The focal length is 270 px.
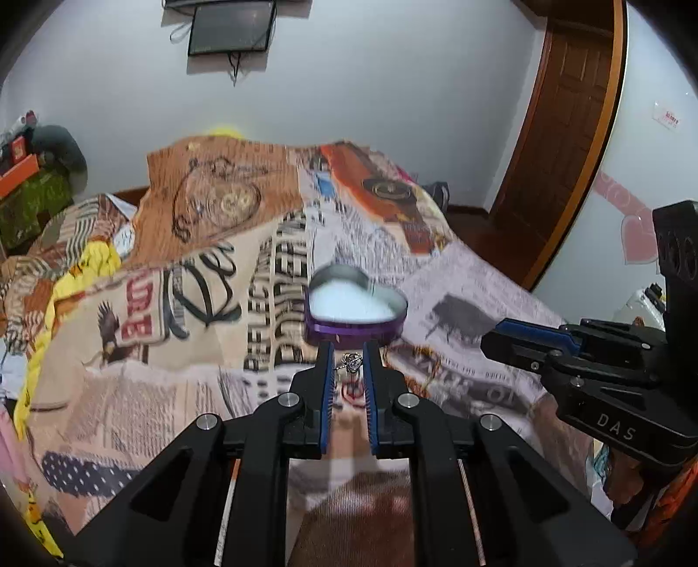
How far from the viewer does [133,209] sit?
0.656m

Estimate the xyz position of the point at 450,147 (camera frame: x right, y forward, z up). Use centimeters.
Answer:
(71.5, 163.7, 94.8)

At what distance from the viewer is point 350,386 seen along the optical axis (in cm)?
20.0

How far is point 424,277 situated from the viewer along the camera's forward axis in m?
0.349

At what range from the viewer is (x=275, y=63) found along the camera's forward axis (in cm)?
97.3

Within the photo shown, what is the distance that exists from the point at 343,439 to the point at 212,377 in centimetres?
11.3

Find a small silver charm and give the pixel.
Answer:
(351, 360)

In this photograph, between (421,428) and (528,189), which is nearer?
(421,428)

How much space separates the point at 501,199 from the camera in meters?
1.922

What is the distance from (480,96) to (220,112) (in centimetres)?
166.0

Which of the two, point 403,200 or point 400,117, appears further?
point 400,117

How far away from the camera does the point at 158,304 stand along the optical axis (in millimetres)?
238

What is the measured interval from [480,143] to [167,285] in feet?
7.012

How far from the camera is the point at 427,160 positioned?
167.1cm

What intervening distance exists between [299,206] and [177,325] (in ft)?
1.123

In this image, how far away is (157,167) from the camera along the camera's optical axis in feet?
1.618

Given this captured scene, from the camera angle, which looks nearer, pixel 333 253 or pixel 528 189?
pixel 333 253

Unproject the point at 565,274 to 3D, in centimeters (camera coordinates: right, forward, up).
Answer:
(102.2, 97.2, 3.1)
